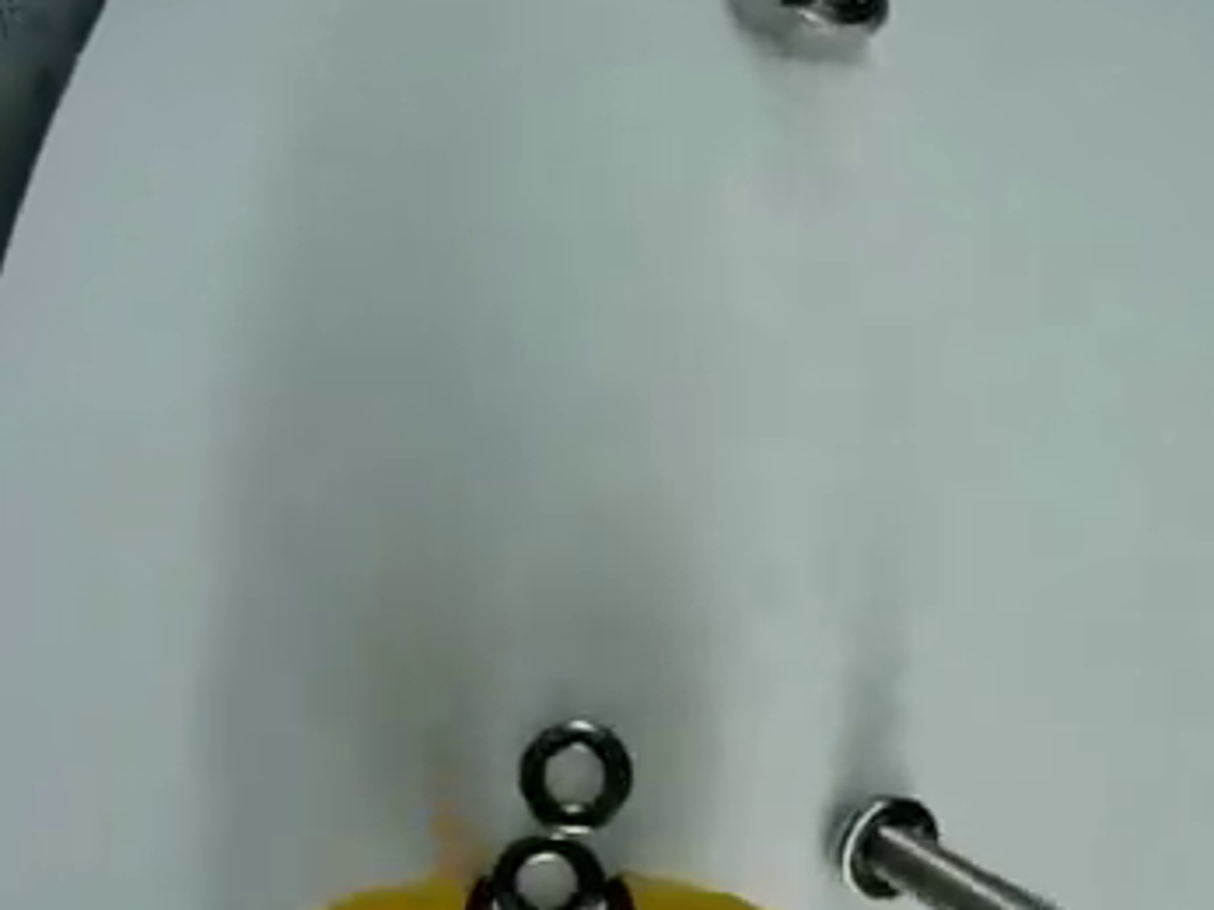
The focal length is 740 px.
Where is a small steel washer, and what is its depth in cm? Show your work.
Position in the image: (565, 817)
Edges: (519, 777), (631, 777)
Span in pixels = 631 - 519 = 112 px
Real span ≈ 1.9 cm
Depth = focal length × real span / span in pixels = 740 × 1.9 / 112 = 12.6 cm
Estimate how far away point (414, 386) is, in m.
0.131
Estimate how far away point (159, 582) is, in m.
0.129
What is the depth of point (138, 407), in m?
0.132
